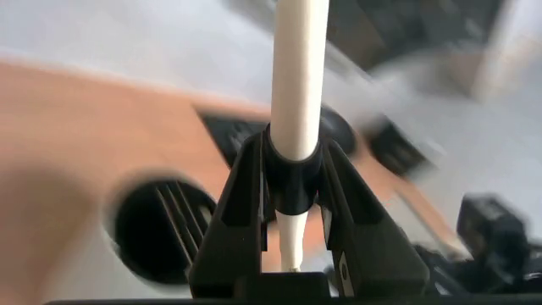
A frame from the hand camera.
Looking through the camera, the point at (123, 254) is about 0.23 metres away.
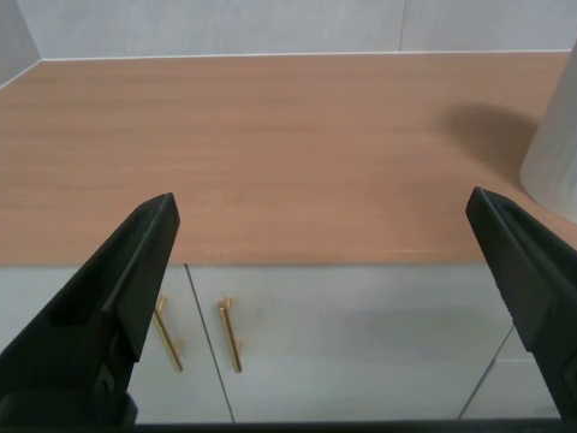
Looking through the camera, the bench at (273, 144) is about 0.55 metres away.
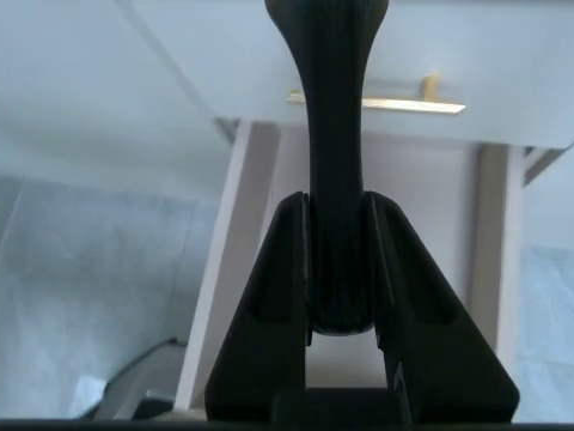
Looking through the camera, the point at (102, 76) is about 0.40 metres away.
